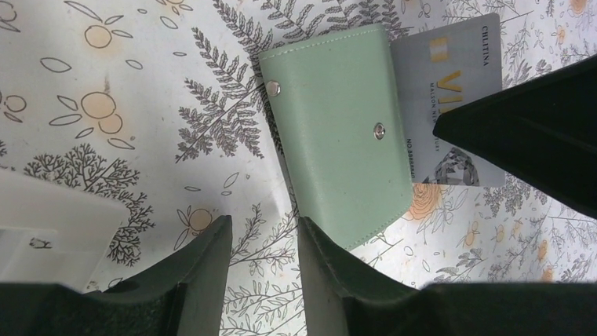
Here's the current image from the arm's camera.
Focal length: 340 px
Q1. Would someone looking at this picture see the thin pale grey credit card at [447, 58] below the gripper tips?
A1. no

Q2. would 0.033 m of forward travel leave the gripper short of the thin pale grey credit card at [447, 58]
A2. yes

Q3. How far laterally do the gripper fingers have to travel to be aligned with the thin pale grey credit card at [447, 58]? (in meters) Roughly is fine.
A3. 0.09 m right

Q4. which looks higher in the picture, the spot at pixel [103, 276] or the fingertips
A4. the fingertips

